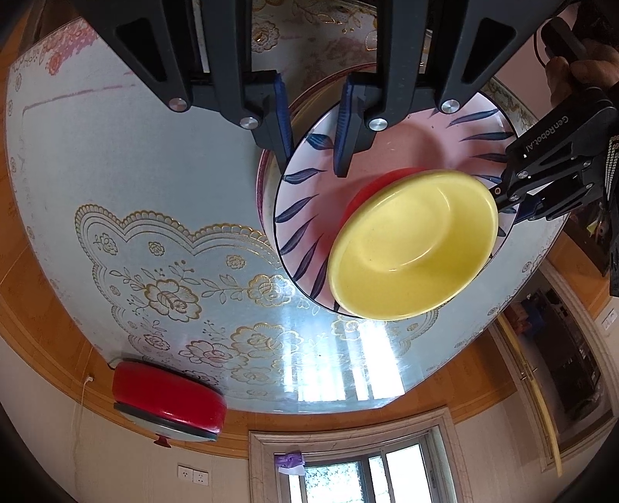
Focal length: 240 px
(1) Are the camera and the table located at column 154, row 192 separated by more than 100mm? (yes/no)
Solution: yes
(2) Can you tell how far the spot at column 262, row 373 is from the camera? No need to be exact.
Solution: Roughly 369mm from the viewpoint.
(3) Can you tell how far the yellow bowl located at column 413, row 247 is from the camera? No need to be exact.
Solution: Somewhere near 135mm.
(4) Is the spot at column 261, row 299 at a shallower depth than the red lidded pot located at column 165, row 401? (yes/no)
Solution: yes
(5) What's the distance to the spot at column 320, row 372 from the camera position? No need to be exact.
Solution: About 378mm.
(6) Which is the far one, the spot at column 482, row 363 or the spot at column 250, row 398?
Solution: My answer is the spot at column 482, row 363.
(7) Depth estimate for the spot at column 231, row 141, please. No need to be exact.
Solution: Approximately 154mm.
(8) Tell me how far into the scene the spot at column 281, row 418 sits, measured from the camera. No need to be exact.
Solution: About 1025mm.
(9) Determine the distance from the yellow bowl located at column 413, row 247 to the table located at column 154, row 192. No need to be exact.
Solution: That's roughly 206mm.
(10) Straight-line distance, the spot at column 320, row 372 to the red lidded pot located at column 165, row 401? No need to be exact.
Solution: Around 336mm.
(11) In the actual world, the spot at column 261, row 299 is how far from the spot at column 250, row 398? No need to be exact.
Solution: Best guess: 428mm.
